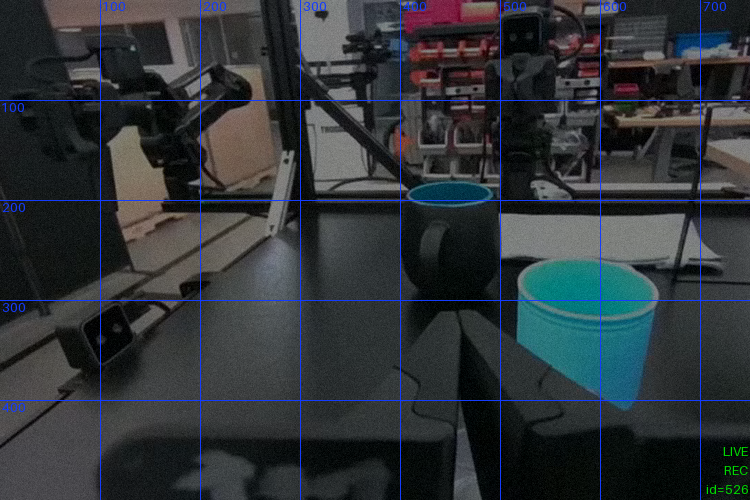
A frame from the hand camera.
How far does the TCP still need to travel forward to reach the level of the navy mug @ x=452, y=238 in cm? 30.4
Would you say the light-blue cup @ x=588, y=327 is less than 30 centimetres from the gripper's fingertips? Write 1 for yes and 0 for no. 1
